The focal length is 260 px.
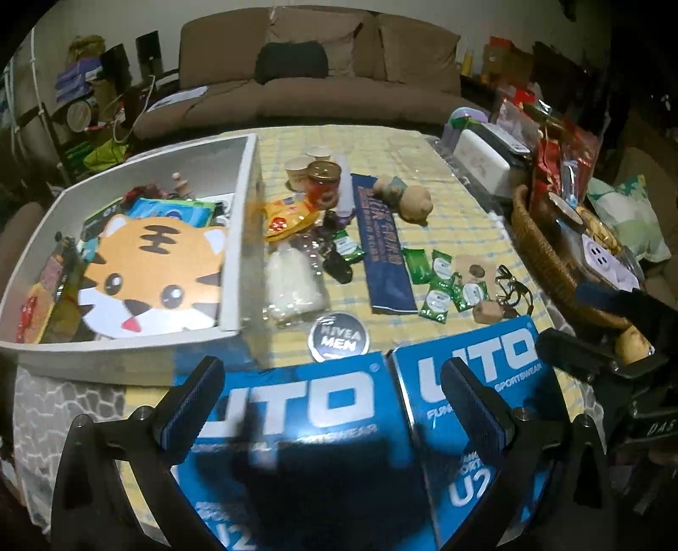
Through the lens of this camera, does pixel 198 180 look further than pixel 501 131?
No

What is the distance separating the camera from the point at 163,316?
16.2 cm

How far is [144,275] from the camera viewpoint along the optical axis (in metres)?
0.169

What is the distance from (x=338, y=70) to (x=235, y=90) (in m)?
0.604

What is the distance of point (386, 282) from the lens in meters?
0.296

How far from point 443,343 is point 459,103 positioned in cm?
143.8

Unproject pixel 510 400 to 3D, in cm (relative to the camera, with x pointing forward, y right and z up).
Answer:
(16.4, 14.8, -9.9)

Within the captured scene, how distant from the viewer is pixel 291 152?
0.487m

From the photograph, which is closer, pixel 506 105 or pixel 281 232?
pixel 281 232

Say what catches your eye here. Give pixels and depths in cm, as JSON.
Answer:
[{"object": "white bin", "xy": [237, 237], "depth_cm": 18.5}, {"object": "long navy packet", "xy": [382, 246], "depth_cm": 32.6}, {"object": "red can", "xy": [324, 182], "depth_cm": 33.9}, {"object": "plush toy", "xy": [407, 197], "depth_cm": 35.4}, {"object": "Nivea tin", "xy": [338, 337], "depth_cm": 24.1}, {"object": "tiger-face card", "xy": [157, 271], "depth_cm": 17.4}]

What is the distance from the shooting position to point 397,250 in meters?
0.333

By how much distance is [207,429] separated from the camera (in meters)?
0.144

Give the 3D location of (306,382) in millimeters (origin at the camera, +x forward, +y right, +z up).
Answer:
(175, -19, -71)

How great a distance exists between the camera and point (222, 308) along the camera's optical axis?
148mm

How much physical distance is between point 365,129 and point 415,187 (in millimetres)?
337

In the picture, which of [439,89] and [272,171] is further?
[439,89]

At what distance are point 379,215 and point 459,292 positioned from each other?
0.155m

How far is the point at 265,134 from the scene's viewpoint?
543mm
